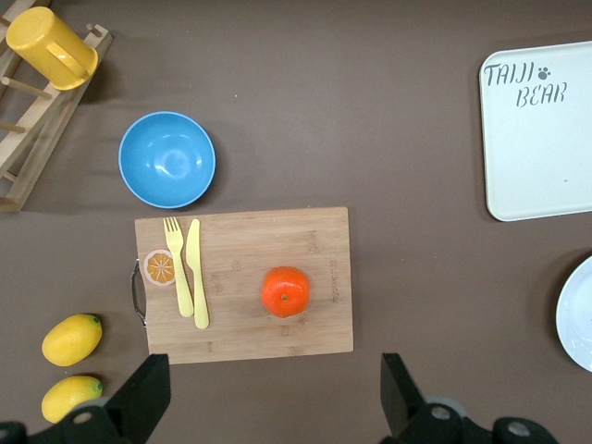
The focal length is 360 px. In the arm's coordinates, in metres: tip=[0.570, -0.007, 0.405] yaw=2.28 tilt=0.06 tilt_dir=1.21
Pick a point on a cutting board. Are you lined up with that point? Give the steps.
Cutting board: at (243, 244)
Going straight down, the gripper lands at: (285, 230)
Offset right in the image ≈ -0.066 m
Offset up in the image ≈ -0.020 m
Image right, in the arm's axes = (cos(yaw), sin(yaw)) = (cos(2.28), sin(2.28)) = (-0.651, 0.759)
Image up, in the arm's axes = (-sin(yaw), cos(yaw)) = (-0.759, -0.651)
Move = offset right × image right + offset up × image up = -0.066 × (-0.651, 0.759) + (-0.020) × (-0.759, -0.651) = (0.058, -0.037) m
New position = tip + move = (0.570, -0.007) + (0.058, -0.037) = (0.628, -0.044) m
Distance to move = √(0.058² + (-0.037)²) = 0.069 m
Lined up (within 0.02 m)? 0.069 ≥ 0.02, so no
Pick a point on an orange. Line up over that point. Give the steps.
Orange: at (287, 286)
Going straight down, the gripper lands at: (285, 230)
Offset right in the image ≈ 0.001 m
Offset up in the image ≈ -0.071 m
Image right, in the arm's axes = (cos(yaw), sin(yaw)) = (cos(2.28), sin(2.28)) = (-0.651, 0.759)
Image up, in the arm's axes = (-sin(yaw), cos(yaw)) = (-0.759, -0.651)
Move = offset right × image right + offset up × image up = 0.001 × (-0.651, 0.759) + (-0.071) × (-0.759, -0.651) = (0.053, 0.047) m
New position = tip + move = (0.570, -0.007) + (0.053, 0.047) = (0.623, 0.040) m
Distance to move = √(0.053² + 0.047²) = 0.071 m
Lined up to begin with (within 0.02 m)? 0.071 ≥ 0.02, so no
